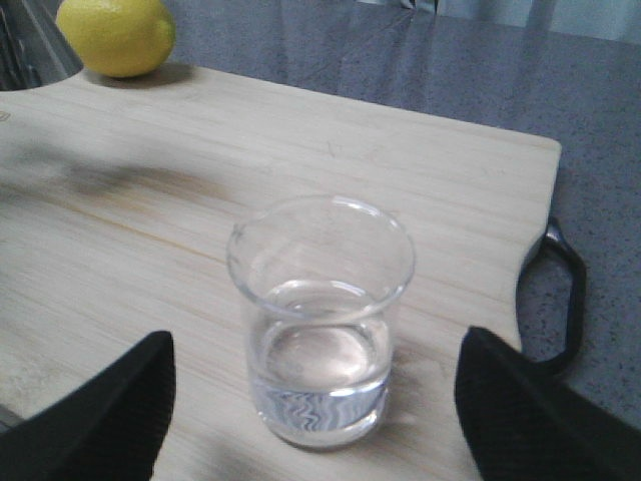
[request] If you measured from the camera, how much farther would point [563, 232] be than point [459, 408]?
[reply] 14.5cm
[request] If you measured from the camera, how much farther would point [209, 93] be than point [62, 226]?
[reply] 12.8cm
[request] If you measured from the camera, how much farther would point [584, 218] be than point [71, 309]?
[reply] 8.3cm
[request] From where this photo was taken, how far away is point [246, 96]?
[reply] 35.5cm
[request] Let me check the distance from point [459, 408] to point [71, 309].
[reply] 14.8cm
